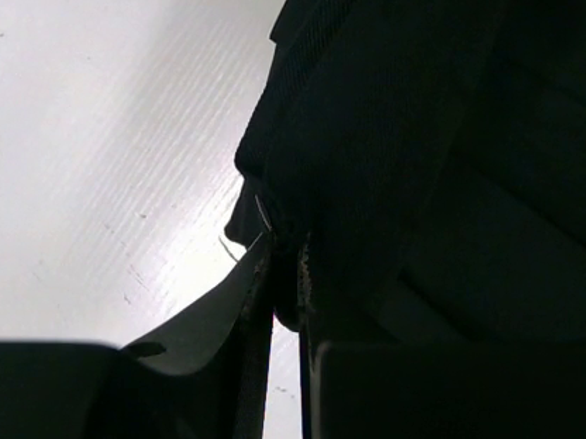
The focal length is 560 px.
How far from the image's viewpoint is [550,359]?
0.110 ft

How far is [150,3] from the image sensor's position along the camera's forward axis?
0.285m

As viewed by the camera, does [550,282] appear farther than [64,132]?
No

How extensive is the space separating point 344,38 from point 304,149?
3.0cm

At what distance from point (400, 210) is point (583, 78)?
15.3 centimetres

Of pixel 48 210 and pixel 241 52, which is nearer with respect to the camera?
pixel 241 52

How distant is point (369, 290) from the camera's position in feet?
0.515

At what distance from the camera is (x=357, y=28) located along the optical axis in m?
0.138

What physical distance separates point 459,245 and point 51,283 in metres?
0.229

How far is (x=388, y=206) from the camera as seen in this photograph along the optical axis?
0.483 feet

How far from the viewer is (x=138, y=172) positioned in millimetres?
305

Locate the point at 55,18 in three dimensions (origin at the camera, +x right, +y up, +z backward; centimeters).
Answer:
(-12.8, 10.8, -29.3)

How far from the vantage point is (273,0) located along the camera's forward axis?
0.277m

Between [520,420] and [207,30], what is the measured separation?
28.2cm

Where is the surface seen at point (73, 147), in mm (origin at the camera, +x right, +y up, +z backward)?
(-121, 40, -306)

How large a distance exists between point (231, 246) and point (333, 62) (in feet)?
0.600

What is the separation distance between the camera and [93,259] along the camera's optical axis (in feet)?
1.046

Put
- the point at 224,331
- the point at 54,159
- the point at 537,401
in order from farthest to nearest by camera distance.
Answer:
the point at 54,159
the point at 224,331
the point at 537,401

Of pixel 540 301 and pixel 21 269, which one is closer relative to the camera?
pixel 540 301

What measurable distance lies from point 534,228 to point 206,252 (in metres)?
0.171

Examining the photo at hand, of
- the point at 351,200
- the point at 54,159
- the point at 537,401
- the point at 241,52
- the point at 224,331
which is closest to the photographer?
the point at 537,401

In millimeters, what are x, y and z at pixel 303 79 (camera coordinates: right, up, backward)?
(3, 36, -138)

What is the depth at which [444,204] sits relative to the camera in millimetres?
266
